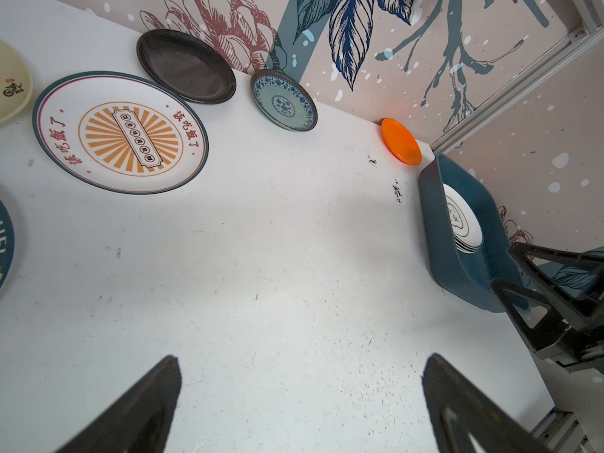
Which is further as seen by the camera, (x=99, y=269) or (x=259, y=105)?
(x=259, y=105)

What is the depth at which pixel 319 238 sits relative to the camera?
42.2 cm

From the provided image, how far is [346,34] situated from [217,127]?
12.92 inches

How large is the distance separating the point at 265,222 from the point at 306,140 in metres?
0.22

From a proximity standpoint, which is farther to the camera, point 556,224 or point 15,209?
point 556,224

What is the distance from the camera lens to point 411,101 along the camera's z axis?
70.1 cm

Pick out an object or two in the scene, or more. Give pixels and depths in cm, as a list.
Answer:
- sunburst plate (120,132): 31.7 cm

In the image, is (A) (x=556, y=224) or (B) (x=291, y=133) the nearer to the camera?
(B) (x=291, y=133)

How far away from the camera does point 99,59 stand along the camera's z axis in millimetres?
351

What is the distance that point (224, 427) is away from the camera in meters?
0.25

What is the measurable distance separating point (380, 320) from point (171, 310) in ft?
1.01

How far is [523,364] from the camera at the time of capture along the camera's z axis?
57.7 centimetres

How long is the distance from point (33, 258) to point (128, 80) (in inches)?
9.52

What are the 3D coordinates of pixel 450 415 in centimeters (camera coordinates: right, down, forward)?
(4.7, 5.5, 8.1)

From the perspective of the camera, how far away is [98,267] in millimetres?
254

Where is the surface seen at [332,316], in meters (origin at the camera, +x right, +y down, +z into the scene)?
(0.044, 0.121, 0.372)

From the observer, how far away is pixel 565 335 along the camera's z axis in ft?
0.83

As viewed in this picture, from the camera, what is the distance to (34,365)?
0.676ft
